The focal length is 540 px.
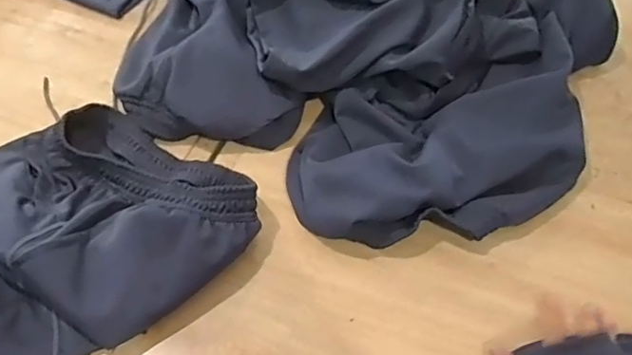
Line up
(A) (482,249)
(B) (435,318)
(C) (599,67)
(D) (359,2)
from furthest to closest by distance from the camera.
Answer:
(C) (599,67), (D) (359,2), (A) (482,249), (B) (435,318)

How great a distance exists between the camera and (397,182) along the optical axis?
56.1 centimetres

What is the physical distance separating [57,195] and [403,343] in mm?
404

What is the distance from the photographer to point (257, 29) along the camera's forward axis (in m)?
0.72

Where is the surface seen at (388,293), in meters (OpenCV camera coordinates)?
(0.072, 0.119, 0.542)

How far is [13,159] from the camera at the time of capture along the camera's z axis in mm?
591

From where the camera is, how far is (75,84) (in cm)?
71.5

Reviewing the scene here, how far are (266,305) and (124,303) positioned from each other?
137mm

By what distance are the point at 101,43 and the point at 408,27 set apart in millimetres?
419

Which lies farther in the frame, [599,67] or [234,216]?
[599,67]

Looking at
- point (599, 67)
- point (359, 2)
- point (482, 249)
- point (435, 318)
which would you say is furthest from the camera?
point (599, 67)

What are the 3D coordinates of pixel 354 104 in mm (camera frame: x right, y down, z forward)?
(45, -83, 660)

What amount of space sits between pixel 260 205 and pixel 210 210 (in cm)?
8.0

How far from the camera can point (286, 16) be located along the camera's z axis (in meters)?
0.72

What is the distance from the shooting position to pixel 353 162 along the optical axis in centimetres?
57.6

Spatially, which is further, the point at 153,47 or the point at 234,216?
the point at 153,47

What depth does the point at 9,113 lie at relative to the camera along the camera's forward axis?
67.1 cm

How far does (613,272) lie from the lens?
56.9 centimetres

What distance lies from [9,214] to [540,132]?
56.9 cm

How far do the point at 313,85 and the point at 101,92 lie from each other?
278mm

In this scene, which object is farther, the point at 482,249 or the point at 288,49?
the point at 288,49

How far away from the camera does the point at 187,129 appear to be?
0.65 metres

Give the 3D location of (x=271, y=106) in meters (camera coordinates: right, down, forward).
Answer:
(-0.053, -0.080, 0.642)
